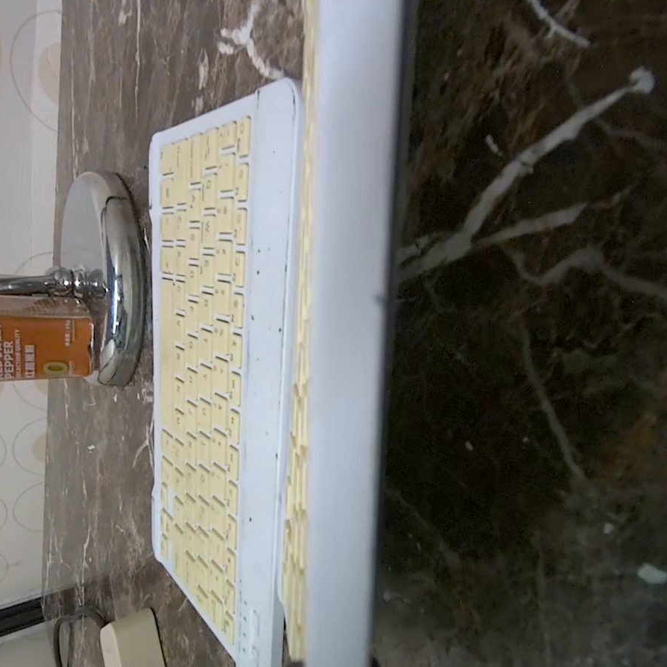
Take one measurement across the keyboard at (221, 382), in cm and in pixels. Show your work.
Real size ≈ 24.3 cm
Edges: (217, 636), (226, 105)
Size in the image = sqrt((226 - 217)^2 + (636 - 105)^2) = 531 px
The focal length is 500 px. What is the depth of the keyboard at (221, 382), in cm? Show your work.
Distance from the camera = focal length * real size / size in the image = 500 * 24.3 / 531 = 22.9 cm
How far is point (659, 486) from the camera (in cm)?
10.2
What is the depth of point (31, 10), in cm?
46.1
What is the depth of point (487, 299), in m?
0.129
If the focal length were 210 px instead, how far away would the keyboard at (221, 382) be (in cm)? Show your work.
Distance from the camera = focal length * real size / size in the image = 210 * 24.3 / 531 = 9.6 cm
